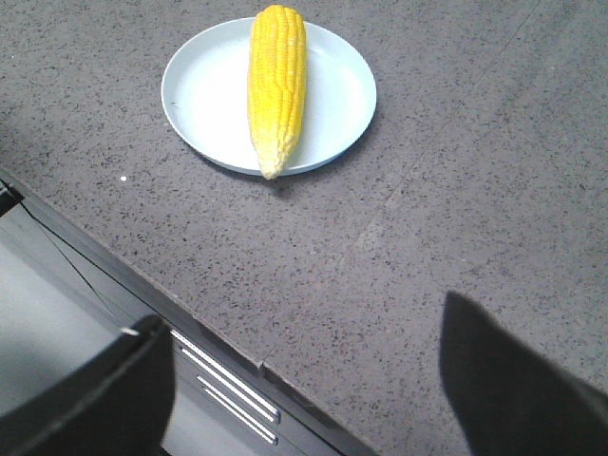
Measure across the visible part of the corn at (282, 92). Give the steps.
Actual span ~ 4.4 cm
Opposite edges: (248, 91), (304, 93)
Apparent span = sqrt((304 - 248)**2 + (93 - 91)**2) = 56 px
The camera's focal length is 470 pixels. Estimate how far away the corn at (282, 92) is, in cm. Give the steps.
Depth = focal length * actual span / apparent span = 470 * 4.4 / 56 = 36.9 cm
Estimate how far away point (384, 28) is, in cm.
48.7
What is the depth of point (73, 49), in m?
0.44
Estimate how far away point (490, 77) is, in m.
0.46
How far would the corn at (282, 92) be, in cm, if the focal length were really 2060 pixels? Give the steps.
Depth = focal length * actual span / apparent span = 2060 * 4.4 / 56 = 161.9 cm
